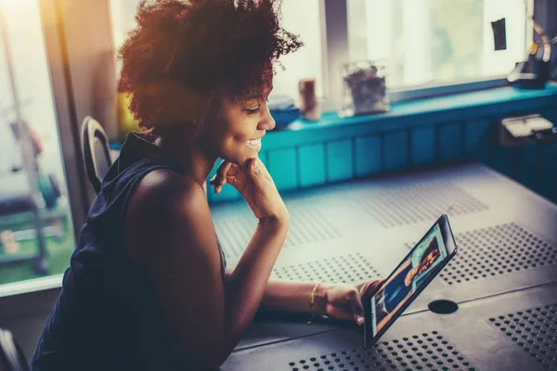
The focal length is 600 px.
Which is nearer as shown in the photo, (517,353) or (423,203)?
(517,353)

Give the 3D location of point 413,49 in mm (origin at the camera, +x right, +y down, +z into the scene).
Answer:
(560, -563, 2473)

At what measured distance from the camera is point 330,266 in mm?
1473

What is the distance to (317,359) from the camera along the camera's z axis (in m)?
1.09

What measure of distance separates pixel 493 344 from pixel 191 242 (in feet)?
1.92

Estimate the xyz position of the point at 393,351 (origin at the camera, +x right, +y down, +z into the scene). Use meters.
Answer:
(0.21, 0.31, 1.10)

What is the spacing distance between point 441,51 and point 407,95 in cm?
30

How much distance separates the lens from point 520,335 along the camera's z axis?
1.12m

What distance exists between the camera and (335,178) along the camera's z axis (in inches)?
85.7

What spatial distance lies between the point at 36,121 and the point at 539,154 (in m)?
3.36

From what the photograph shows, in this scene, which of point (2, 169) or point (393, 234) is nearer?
point (393, 234)

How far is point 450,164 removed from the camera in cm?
224

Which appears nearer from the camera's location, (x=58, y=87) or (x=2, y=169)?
(x=58, y=87)

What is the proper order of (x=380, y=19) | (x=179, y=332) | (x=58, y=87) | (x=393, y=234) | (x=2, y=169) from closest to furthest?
(x=179, y=332)
(x=393, y=234)
(x=58, y=87)
(x=380, y=19)
(x=2, y=169)

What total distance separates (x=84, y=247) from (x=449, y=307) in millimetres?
747

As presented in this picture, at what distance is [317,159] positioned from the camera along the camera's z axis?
7.00ft

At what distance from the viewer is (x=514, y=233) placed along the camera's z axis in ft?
5.22

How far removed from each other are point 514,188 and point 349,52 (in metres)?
0.82

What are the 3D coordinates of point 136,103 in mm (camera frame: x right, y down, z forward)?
(-272, -157, 1138)

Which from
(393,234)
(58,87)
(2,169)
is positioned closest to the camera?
(393,234)

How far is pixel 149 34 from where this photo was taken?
1.08m

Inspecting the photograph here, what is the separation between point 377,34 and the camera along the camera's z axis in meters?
2.36

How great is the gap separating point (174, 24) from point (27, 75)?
143 inches
